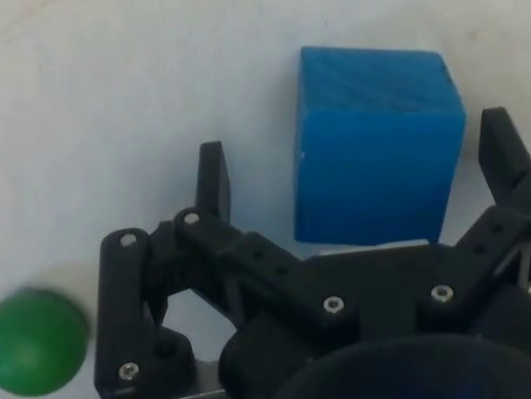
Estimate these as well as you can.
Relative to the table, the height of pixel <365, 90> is 1.5 in.
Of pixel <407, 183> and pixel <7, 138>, pixel <407, 183> is higher.
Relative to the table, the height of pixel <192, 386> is 5.6 in.
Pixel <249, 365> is 5.8 in above the table.
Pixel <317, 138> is 2.1 in above the table.
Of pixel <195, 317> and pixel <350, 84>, pixel <350, 84> is higher.
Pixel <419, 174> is 2.2 in above the table.
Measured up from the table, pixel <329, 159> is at 2.1 in.
